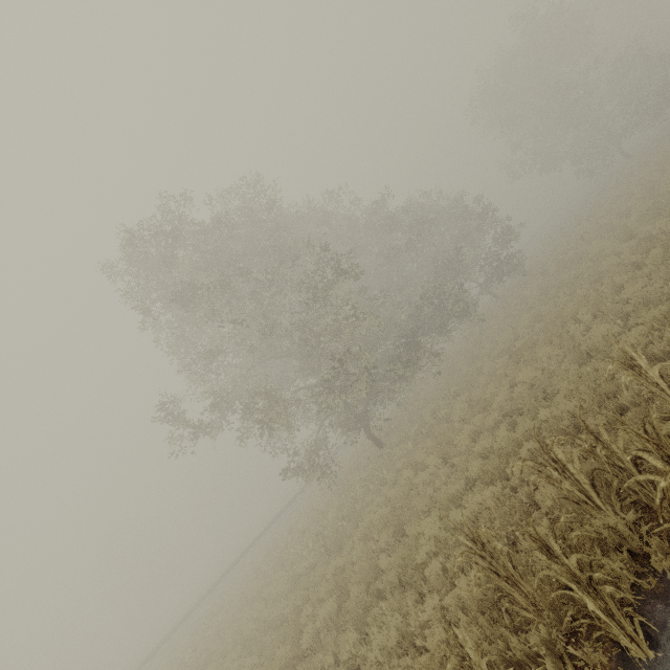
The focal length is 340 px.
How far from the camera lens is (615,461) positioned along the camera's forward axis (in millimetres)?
4383

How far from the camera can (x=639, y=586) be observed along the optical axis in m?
4.00

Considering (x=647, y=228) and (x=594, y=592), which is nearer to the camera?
(x=594, y=592)

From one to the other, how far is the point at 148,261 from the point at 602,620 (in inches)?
710

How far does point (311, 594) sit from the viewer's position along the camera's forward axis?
1021 cm

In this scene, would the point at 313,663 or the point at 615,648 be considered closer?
the point at 615,648

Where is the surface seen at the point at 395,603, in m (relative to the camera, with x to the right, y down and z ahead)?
(1.24, 5.54, 6.91)

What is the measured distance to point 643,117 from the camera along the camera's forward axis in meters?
29.0

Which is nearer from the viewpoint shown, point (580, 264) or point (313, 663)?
point (313, 663)

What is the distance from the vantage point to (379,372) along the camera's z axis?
20703mm

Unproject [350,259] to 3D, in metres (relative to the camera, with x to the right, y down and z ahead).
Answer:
(0.79, -3.95, 17.44)

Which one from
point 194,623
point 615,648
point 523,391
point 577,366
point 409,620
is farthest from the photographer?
point 194,623

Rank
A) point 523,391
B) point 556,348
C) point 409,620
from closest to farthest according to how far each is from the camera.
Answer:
1. point 409,620
2. point 523,391
3. point 556,348

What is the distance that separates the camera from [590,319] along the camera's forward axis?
10469 millimetres

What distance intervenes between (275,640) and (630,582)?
959cm

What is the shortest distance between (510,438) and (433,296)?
47.8ft
